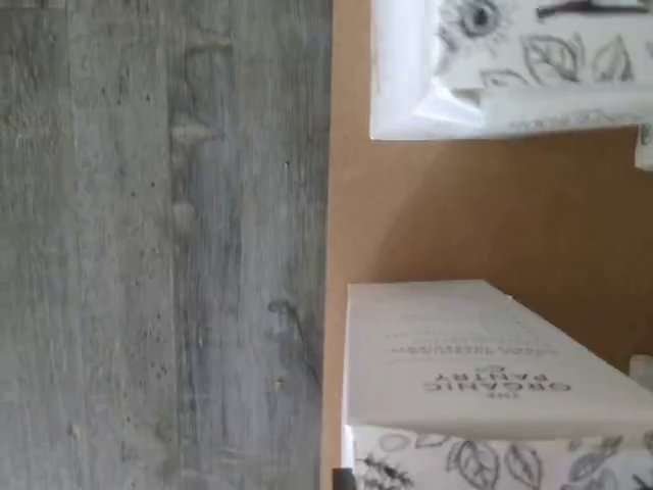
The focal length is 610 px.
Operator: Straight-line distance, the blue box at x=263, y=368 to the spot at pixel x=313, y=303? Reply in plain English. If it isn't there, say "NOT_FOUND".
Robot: NOT_FOUND
Operator: Any tan shelf board in view?
Robot: Yes
Operator: Find a grey wood-grain floor. Give the pixel, then the depth in centimetres. If it isn't there, say "NOT_FOUND".
Robot: x=154, y=246, 36.8 cm
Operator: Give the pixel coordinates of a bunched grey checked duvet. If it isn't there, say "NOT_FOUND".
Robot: NOT_FOUND
Operator: What is the depth value of the spot at pixel x=136, y=133? Reply in plain English.
Robot: As far as I can tell, the spot at pixel x=136, y=133 is 35.8 cm from the camera.
Operator: Give me the range from the camera to the spot at pixel x=65, y=313. Reply in plain English.
Robot: The camera is separated from the spot at pixel x=65, y=313 by 37.1 cm.
